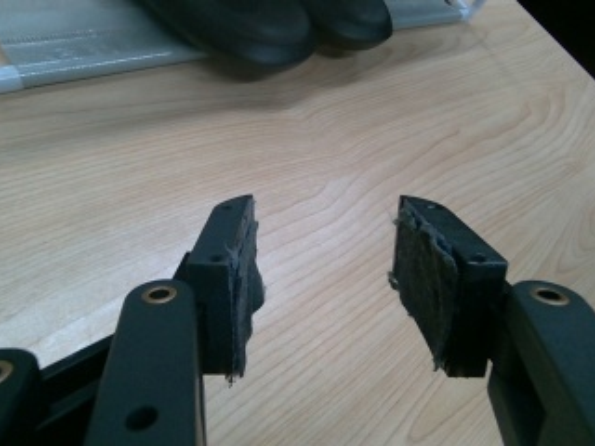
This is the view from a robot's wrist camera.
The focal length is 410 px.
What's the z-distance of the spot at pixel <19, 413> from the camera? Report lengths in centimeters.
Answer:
I'd estimate 5.1 cm.
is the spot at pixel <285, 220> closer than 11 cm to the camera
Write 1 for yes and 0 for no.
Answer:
0
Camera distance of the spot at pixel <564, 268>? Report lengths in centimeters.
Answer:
The spot at pixel <564, 268> sits about 29.9 cm away.
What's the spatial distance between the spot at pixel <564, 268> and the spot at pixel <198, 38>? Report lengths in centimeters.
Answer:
Just about 29.6 cm.
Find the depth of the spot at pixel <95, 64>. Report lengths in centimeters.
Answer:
The camera is 20.6 cm from the spot at pixel <95, 64>.
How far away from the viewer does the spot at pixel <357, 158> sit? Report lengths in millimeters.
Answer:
The camera is 266 mm from the spot at pixel <357, 158>.
